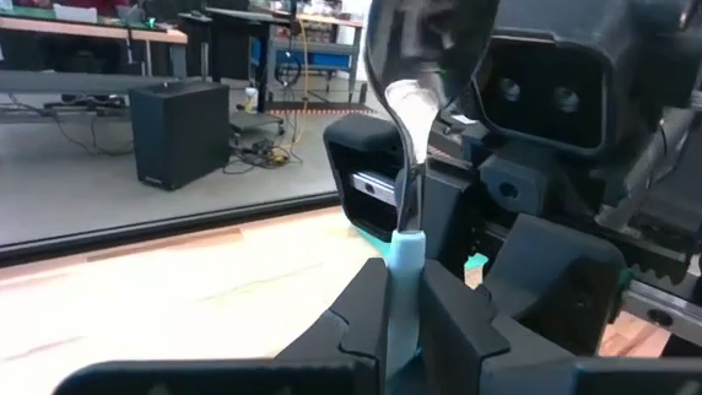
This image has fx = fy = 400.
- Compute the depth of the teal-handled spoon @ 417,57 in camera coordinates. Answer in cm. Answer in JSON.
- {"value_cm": 9.0}
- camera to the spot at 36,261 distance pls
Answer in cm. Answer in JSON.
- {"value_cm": 42.8}
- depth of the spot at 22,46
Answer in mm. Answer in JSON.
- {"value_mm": 2386}
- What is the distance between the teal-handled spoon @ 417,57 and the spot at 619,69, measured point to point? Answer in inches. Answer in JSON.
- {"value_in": 2.2}
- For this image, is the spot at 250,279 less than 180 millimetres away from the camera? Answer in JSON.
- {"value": false}
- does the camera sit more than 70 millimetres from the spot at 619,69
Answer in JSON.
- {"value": true}
